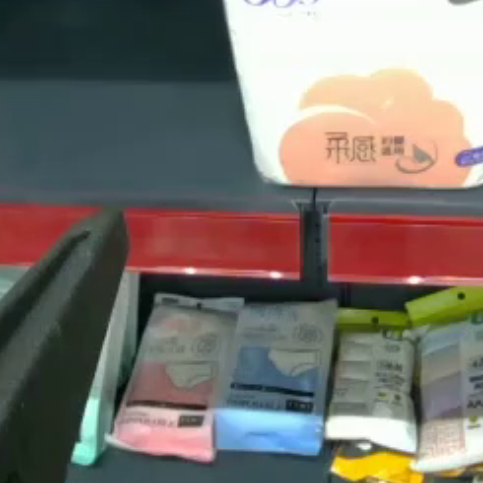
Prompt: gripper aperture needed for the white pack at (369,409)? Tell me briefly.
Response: 3.4 inches

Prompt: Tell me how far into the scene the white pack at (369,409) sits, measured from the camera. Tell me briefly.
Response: 28.0 inches.

